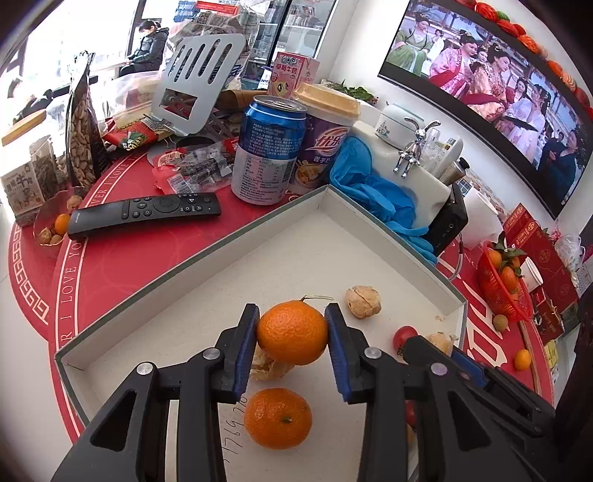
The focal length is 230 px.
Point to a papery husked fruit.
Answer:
(272, 366)

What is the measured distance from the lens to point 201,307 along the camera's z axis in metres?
0.152

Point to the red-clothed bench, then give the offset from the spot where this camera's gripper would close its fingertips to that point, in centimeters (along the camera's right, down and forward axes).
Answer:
[122, 267], offset (-14.0, -2.3, 2.3)

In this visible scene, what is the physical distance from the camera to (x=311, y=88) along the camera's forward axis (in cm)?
18.9

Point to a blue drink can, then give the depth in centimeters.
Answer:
(268, 149), 19.4 centimeters

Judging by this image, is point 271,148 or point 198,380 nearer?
point 198,380

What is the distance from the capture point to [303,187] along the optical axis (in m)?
0.277

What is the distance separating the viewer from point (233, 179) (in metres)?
0.232

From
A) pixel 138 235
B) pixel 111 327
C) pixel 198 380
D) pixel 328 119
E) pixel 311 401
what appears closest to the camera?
pixel 198 380

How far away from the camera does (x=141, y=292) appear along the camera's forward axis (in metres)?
0.114

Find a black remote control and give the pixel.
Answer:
(146,214)

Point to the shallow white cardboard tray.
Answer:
(208, 255)

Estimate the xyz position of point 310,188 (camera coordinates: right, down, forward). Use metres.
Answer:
(0.025, -0.082, 0.279)

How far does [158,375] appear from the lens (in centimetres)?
6.5

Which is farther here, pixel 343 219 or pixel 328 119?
pixel 343 219

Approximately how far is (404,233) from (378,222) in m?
0.038

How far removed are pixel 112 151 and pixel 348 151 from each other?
0.340 metres

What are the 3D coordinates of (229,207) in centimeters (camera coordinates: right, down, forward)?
(-6.5, -4.9, 23.2)

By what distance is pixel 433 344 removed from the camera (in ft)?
0.358

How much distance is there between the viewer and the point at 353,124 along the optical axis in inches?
8.63

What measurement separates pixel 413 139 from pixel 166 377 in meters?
0.298

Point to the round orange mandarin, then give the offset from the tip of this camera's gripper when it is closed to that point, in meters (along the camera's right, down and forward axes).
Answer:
(292, 332), offset (0.001, -0.001, -0.037)

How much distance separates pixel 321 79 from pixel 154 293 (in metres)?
2.111
